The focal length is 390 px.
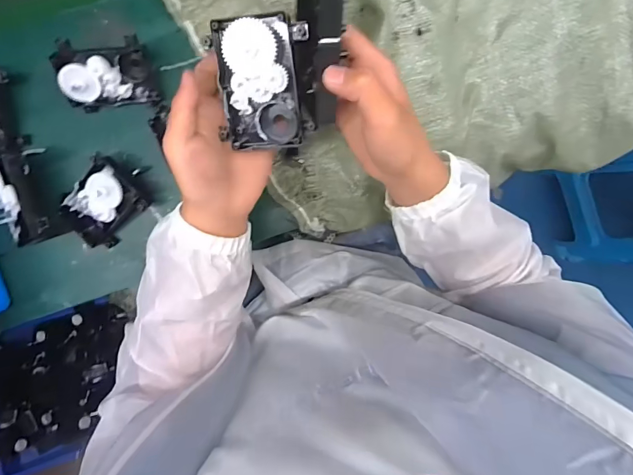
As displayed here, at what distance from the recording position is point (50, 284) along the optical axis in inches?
19.73

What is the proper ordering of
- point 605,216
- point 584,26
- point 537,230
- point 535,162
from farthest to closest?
point 537,230 → point 605,216 → point 535,162 → point 584,26

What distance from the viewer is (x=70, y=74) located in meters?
0.420

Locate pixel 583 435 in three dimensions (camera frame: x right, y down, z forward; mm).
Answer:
(143, 104, 215)

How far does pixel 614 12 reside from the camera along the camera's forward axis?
375 mm

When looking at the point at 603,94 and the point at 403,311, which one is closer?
the point at 403,311

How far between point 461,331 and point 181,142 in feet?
0.851

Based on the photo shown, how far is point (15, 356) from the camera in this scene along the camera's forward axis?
1.119m

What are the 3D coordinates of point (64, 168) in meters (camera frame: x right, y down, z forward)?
(-0.323, -0.091, 0.504)

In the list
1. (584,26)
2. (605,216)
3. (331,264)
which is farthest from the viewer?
(605,216)

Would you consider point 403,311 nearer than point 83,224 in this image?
Yes

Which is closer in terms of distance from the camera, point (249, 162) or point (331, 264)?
point (249, 162)

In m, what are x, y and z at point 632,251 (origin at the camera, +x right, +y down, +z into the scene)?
(0.852, 0.035, 1.037)

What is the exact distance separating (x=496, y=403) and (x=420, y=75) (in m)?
0.292

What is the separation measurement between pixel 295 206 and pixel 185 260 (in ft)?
0.553

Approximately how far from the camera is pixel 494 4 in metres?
0.387

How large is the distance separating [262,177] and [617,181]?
1.096 m

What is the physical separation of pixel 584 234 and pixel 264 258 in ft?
3.396

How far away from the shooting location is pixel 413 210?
34.0 cm

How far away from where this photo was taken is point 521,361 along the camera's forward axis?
0.861 feet

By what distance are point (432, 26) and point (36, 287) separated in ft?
1.788

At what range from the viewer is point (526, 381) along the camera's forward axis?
0.821 feet

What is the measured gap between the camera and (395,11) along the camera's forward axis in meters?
0.354
